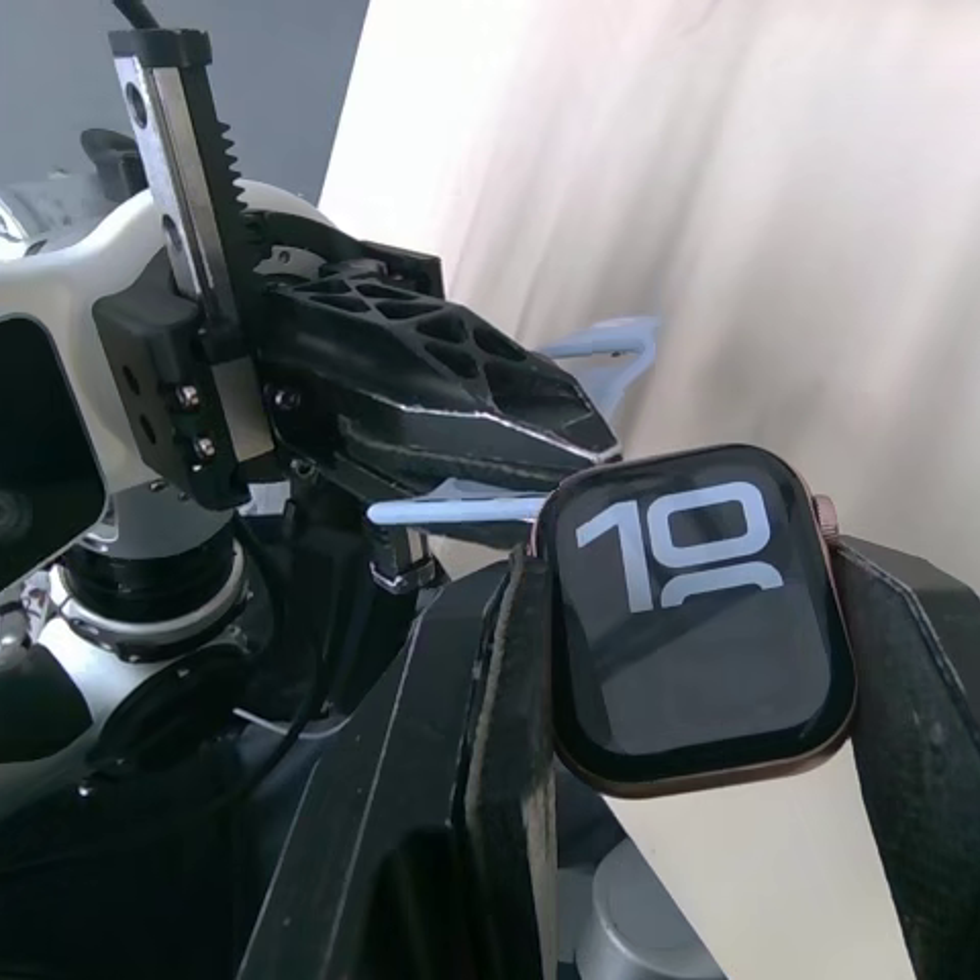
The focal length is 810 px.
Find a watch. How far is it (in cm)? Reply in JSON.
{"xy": [699, 613], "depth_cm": 9.0}
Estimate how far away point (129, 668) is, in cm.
29.1
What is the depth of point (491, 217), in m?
0.354
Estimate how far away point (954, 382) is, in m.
0.156
